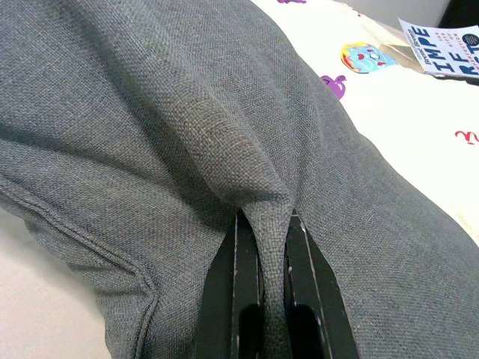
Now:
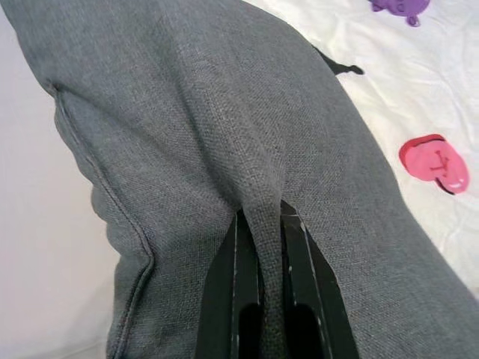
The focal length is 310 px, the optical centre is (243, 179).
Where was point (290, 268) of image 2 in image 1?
on the gripper
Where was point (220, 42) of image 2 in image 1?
out of view
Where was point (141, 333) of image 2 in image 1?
out of view
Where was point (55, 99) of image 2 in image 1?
out of view
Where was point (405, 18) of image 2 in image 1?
hidden
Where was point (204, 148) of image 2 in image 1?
moved
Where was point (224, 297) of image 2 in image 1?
on the gripper
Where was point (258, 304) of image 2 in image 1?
on the gripper
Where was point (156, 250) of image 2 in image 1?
moved
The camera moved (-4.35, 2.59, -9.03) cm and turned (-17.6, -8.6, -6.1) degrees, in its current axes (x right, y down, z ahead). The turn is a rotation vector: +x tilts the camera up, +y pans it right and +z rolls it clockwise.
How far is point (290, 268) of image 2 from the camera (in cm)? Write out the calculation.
Match in image 1: it moves with the camera, so can't triangulate
Depth by eye ≈ 7.3 cm
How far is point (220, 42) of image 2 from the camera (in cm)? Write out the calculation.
Match in image 1: out of view, so can't triangulate
Depth by eye ≈ 13.5 cm
